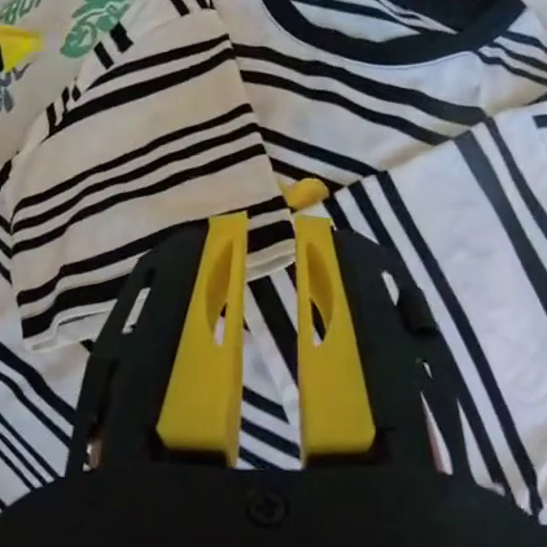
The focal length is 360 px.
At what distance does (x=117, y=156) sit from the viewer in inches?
9.12

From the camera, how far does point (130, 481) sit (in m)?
0.051

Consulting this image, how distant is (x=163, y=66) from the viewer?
0.767 feet

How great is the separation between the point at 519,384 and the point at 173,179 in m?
0.235

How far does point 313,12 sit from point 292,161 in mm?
116

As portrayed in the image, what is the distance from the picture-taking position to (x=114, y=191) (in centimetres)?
22.7

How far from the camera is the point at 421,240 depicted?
0.182 metres

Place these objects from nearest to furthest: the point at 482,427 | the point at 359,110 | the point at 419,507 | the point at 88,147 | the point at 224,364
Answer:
the point at 419,507, the point at 224,364, the point at 482,427, the point at 359,110, the point at 88,147

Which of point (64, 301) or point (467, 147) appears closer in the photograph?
point (467, 147)

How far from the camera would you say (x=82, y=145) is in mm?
239

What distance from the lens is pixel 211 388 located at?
0.070 m

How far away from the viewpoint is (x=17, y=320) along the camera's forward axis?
23.3 cm

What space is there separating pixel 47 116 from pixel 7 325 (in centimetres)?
17.4

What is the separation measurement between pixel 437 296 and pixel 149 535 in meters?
0.170

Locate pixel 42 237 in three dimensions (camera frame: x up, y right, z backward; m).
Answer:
(0.022, -0.169, -0.233)

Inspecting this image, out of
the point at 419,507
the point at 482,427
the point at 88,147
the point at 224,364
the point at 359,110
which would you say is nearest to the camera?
the point at 419,507

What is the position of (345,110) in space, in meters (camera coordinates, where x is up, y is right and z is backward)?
(0.096, 0.044, -0.200)

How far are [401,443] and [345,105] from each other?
0.632ft

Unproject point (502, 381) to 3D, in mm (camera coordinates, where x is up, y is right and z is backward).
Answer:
(-60, 120, -168)

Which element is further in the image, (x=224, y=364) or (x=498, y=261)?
(x=498, y=261)

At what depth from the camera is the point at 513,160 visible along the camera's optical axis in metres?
0.169

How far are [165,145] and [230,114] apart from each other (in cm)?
4.8
